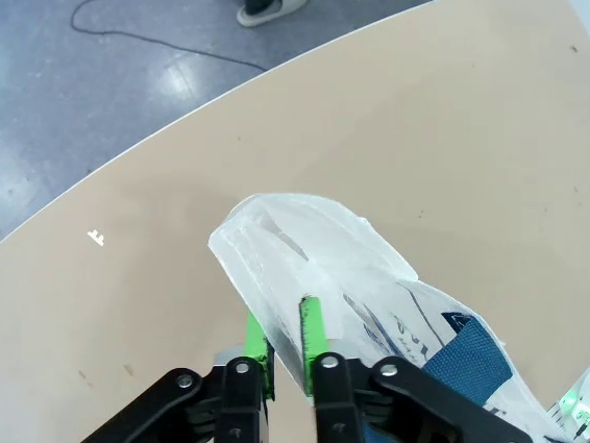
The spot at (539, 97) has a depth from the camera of 40.6 centimetres.
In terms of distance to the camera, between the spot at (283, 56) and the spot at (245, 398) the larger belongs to the spot at (283, 56).
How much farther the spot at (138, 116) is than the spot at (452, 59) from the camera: 77.3 centimetres.
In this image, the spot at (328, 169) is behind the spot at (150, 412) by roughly 28.3 centimetres.
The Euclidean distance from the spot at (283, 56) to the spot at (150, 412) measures 129.9 centimetres.
